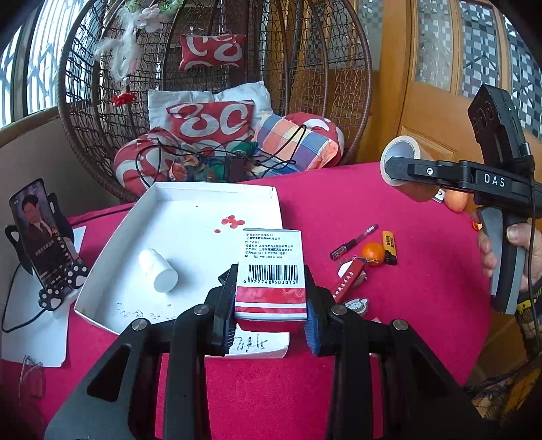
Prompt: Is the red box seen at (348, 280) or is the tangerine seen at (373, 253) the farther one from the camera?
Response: The tangerine.

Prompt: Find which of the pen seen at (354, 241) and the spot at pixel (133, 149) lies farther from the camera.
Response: The spot at pixel (133, 149).

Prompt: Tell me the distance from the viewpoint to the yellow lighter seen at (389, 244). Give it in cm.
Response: Around 32cm.

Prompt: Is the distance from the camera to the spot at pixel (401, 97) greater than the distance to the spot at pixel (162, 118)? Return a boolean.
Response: False

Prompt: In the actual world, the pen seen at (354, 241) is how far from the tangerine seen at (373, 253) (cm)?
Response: Around 5cm.

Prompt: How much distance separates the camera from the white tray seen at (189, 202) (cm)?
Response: Around 40cm.

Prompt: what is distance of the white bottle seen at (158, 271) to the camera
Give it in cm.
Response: Around 22cm.

